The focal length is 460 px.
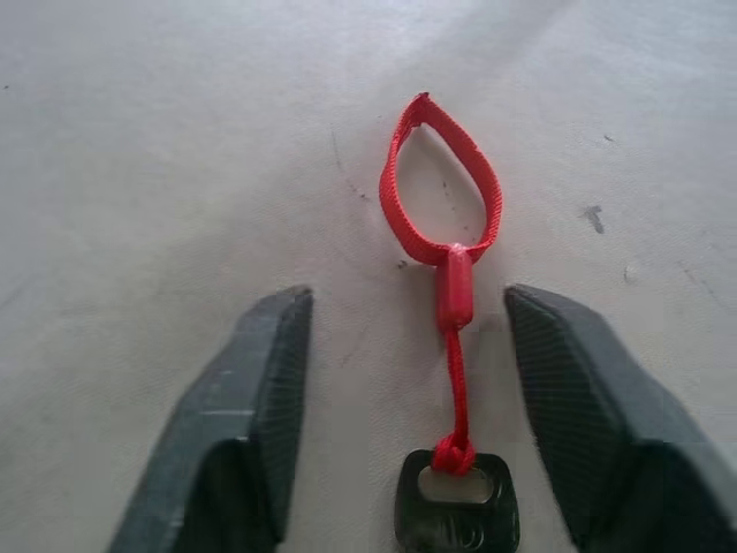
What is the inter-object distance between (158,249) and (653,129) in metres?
0.148

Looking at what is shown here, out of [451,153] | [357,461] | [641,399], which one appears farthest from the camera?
[451,153]

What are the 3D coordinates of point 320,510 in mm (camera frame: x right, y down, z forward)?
(-9, 45, 87)

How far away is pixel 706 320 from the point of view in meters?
0.113

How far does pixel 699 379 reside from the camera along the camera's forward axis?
0.343ft

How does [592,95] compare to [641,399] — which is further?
[592,95]

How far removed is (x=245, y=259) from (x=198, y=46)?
0.078 metres

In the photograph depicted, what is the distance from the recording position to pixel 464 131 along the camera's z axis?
0.120 metres

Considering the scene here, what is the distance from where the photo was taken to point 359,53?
0.142 meters

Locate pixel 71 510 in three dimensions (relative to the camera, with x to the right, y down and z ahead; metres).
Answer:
(-0.055, 0.043, 0.083)

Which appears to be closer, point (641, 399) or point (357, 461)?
point (641, 399)

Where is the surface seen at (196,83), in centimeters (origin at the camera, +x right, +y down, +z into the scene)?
(-5.1, -5.8, 13.4)

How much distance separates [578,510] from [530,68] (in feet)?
0.428

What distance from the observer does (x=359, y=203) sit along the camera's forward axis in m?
0.119

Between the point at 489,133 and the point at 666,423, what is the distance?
9.6 centimetres

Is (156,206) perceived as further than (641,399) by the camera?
Yes

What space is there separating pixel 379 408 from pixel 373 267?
0.033 meters

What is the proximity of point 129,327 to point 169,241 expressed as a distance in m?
0.023

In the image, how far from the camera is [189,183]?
0.118 m

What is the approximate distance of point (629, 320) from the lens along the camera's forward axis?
0.360 ft

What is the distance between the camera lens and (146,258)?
107 millimetres

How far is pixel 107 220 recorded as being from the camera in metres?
0.111

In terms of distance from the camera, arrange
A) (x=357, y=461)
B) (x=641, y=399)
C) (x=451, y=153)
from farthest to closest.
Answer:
(x=451, y=153)
(x=357, y=461)
(x=641, y=399)
